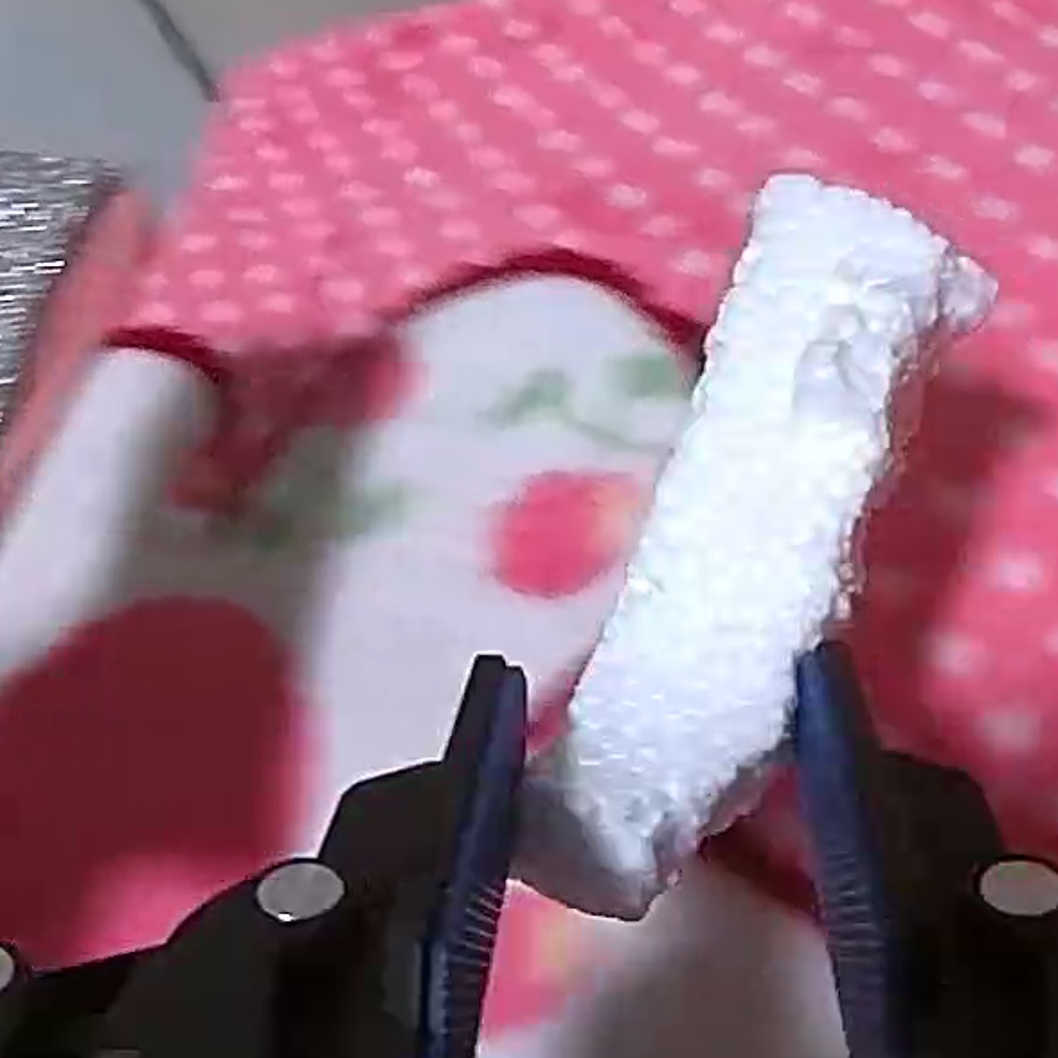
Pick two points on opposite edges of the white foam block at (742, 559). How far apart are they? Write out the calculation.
True size ≈ 2.6 cm
Edge pixels: (646, 521), (848, 601)
Apparent size = √((848 − 646)² + (601 − 521)²) = 217 px
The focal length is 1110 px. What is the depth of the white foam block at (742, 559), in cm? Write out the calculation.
Distance from the camera = focal length × true size / apparent size = 1110 × 2.6 / 217 = 13.3 cm
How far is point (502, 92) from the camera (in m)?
0.310
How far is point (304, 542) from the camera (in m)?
0.227
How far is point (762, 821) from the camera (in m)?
0.159
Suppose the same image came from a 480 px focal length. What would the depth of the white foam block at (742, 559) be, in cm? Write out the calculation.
Distance from the camera = focal length × true size / apparent size = 480 × 2.6 / 217 = 5.8 cm
